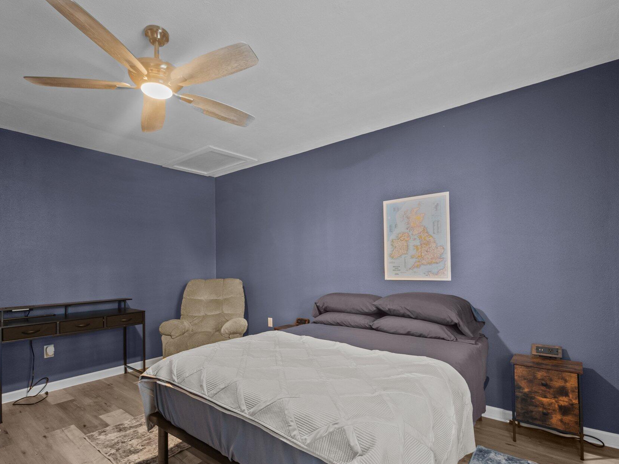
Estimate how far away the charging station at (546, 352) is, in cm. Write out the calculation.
Edge pixels: (531, 349), (562, 352)
Actual size ≈ 22.1 cm
Size in pixels = √((562 - 531)² + (352 - 349)²) = 31 px
Focal length ≈ 310 px
Distance = focal length × actual size / size in pixels = 310 × 22.1 / 31 = 221.0 cm
